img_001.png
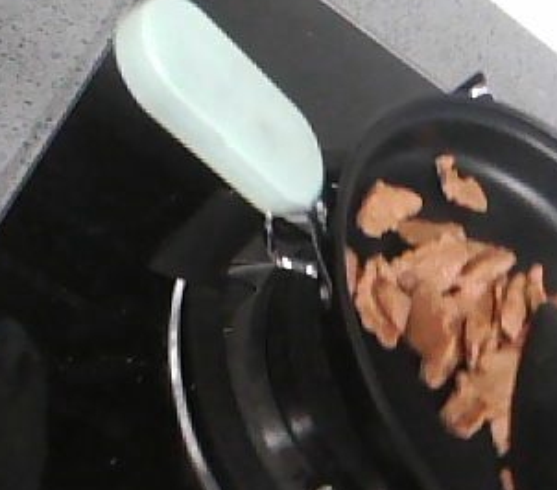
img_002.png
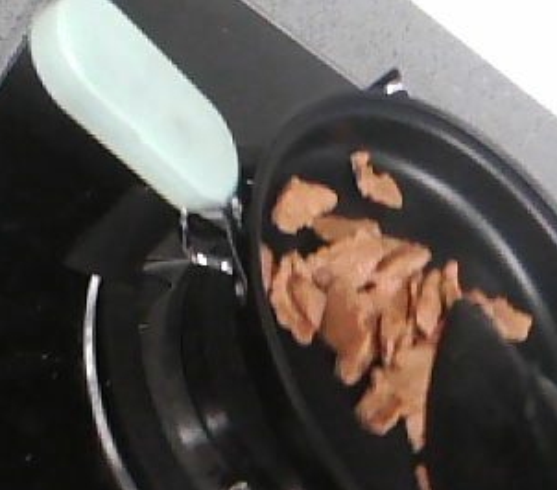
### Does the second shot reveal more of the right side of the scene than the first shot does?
yes

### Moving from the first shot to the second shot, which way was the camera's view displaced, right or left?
right

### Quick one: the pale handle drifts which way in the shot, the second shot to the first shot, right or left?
right

